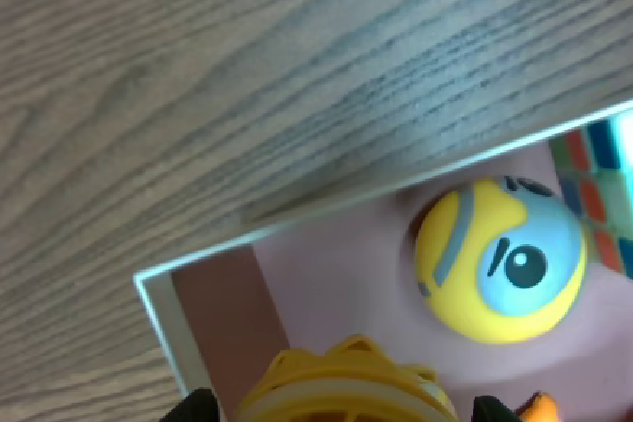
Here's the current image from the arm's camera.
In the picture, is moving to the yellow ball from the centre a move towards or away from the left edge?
Away from

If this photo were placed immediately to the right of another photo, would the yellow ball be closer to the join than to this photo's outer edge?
No

